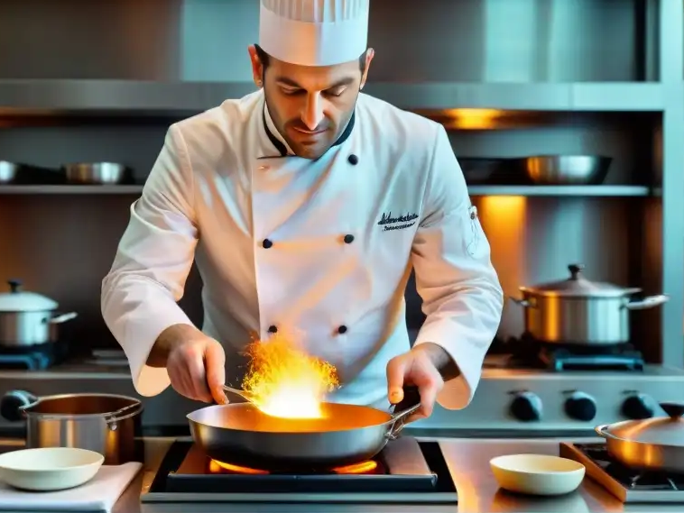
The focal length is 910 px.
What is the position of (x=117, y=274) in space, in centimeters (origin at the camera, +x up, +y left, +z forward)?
(-4, 51, 207)

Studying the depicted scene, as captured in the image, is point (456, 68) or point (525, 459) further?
point (456, 68)

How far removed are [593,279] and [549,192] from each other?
522 millimetres

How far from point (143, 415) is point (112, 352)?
0.34 metres

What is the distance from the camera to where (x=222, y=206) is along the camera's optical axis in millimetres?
2281

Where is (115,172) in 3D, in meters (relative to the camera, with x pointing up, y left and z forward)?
(0.30, 0.80, 3.20)

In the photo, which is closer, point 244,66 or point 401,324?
point 401,324

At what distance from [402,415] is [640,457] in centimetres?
41

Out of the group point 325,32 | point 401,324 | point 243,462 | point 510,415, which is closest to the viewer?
point 243,462

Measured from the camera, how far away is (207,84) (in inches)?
122

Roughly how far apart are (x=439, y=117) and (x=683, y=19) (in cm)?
93

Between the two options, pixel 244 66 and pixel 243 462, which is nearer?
pixel 243 462

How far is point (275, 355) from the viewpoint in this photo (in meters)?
2.20

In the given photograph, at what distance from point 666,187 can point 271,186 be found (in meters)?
1.63

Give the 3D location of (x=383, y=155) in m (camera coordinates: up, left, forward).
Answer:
(0.25, -0.11, 2.31)

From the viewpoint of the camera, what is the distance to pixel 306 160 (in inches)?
88.3

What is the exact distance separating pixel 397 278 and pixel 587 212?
147cm

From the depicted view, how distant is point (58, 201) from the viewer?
3491mm

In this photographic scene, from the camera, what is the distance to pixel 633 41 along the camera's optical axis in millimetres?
3473

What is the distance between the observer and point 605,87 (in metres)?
3.17

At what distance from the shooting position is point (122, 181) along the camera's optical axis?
10.8 feet

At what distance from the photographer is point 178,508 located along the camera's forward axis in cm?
144

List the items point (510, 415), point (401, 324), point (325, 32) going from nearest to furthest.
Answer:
point (325, 32)
point (401, 324)
point (510, 415)
